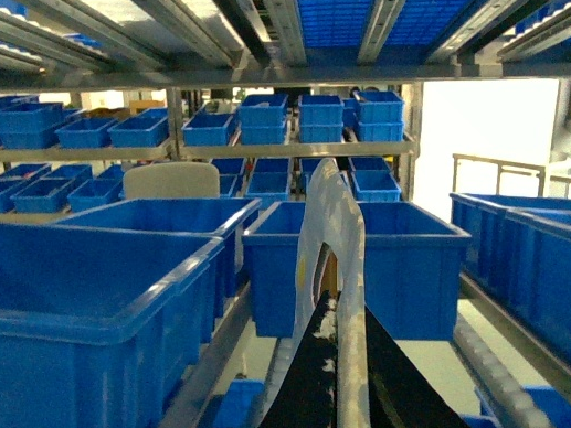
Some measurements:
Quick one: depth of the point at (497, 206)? 0.788 m
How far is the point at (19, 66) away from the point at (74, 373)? 0.908 m
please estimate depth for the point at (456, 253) 0.667 m
